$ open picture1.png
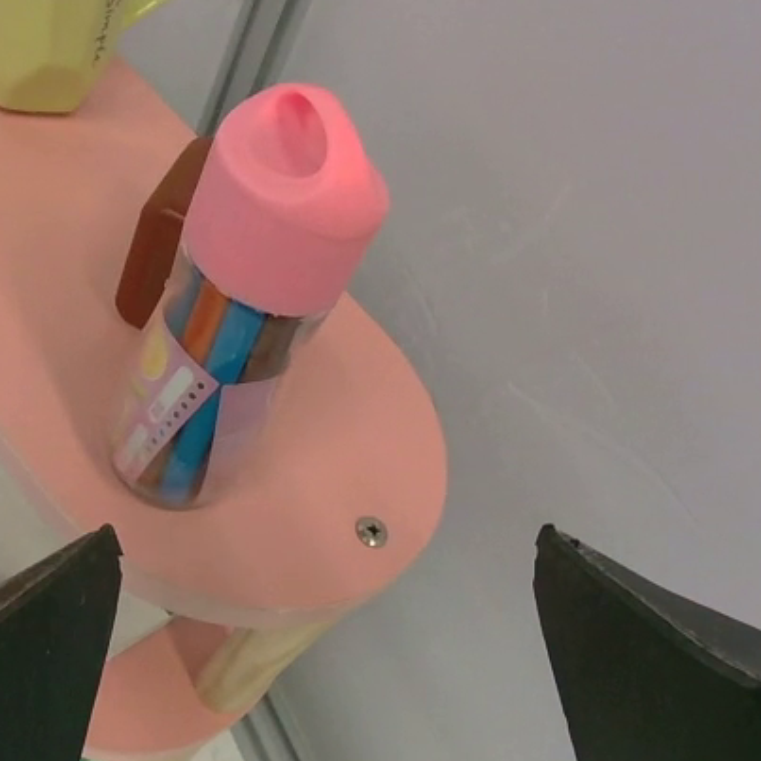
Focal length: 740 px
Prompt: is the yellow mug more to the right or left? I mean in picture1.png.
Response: left

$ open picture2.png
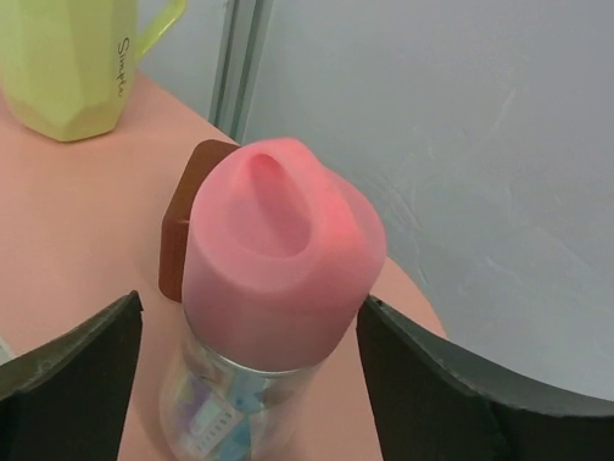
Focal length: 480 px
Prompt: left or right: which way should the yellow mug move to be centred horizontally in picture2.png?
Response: right

